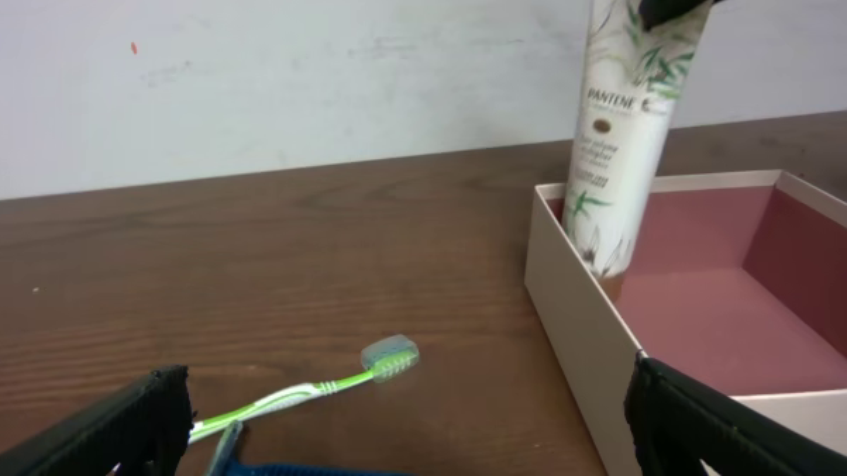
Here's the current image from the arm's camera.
(1) Reading across the image the way English is read, which one comes earlier, the Pantene tube @ (639, 59) or the toothbrush @ (391, 355)?
Solution: the toothbrush
(2) If you cropped inward from the right edge of this photo, which would be cut off first, the toothbrush @ (391, 355) or the Pantene tube @ (639, 59)?
Solution: the Pantene tube
